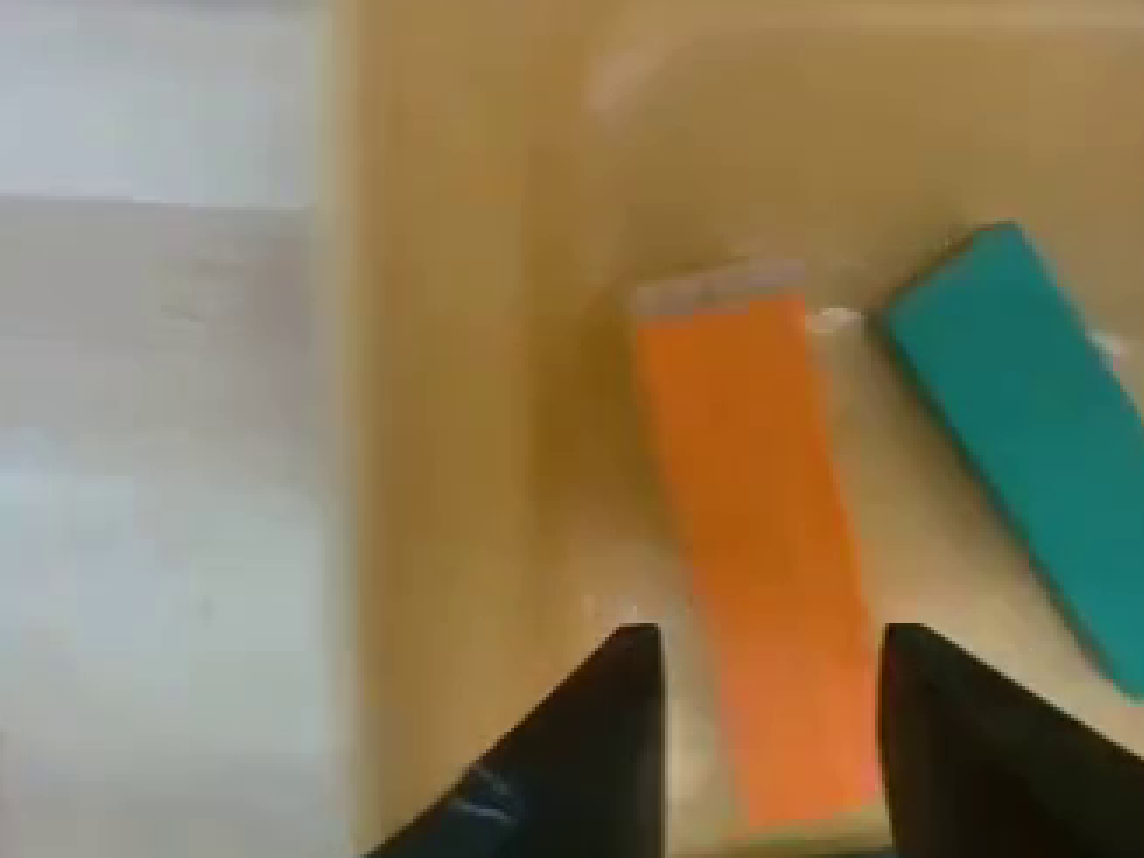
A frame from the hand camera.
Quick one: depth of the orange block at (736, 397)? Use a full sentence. Measured from the camera, the orange block at (736, 397) is 6.3 inches away.
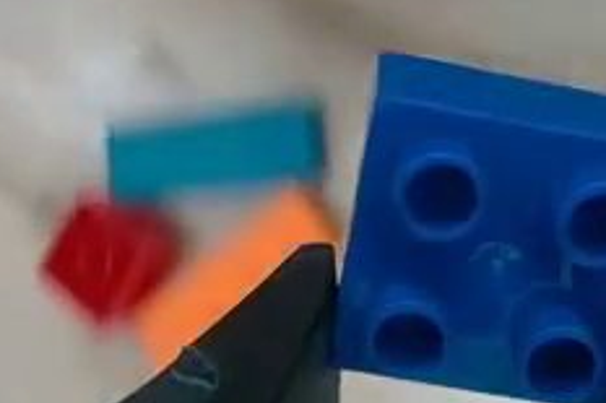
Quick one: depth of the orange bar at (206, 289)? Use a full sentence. Measured from the camera, the orange bar at (206, 289) is 10.3 inches away.
